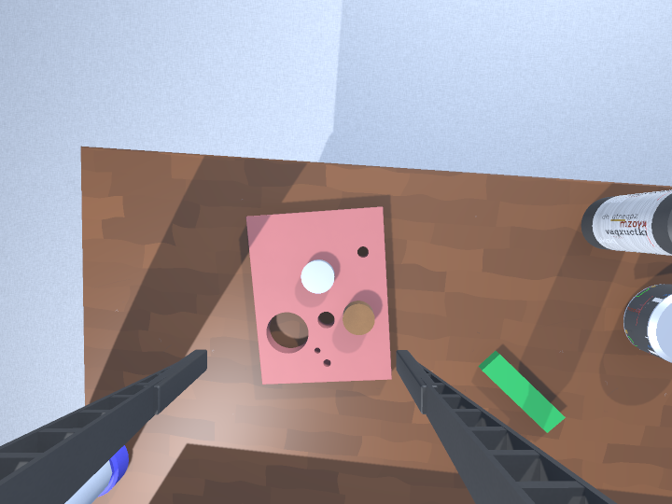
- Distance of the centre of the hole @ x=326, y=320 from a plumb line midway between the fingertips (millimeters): 45mm
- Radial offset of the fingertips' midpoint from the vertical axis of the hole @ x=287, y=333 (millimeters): 80mm
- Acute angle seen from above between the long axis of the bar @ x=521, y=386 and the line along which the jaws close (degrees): 43 degrees
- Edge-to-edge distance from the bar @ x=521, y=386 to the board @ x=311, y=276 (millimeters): 110mm
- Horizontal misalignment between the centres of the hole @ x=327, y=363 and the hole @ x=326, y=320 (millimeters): 55mm
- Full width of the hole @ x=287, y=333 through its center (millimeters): 52mm
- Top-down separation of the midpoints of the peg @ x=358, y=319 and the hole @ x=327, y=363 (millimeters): 71mm
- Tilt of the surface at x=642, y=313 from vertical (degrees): 0 degrees
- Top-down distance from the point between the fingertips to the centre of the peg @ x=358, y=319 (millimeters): 53mm
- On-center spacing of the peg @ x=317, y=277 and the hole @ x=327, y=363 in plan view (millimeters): 109mm
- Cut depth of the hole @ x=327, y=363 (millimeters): 13mm
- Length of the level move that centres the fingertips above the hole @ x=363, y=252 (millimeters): 56mm
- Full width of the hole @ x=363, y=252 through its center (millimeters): 13mm
